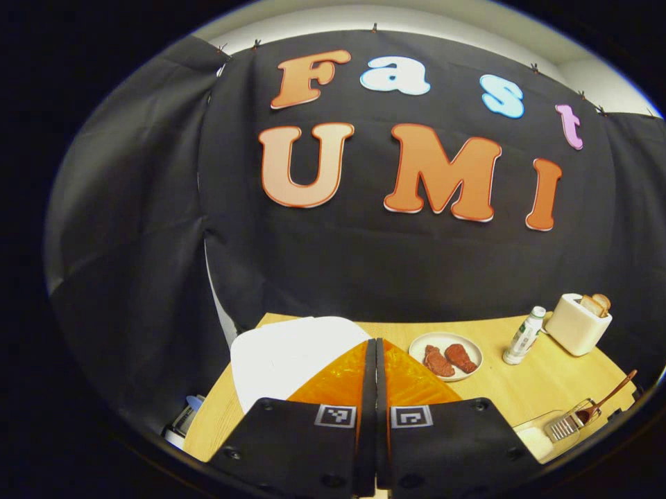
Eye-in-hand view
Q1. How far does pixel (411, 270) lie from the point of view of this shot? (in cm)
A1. Estimated at 69.2 cm.

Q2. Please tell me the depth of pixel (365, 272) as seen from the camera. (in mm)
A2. 728 mm, roughly.

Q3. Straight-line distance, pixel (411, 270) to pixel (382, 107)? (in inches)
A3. ~24.5 in

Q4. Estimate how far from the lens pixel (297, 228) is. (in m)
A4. The depth is 0.733 m.

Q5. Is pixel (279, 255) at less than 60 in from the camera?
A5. yep

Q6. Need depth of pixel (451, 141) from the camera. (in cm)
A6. Looks like 54.1 cm.

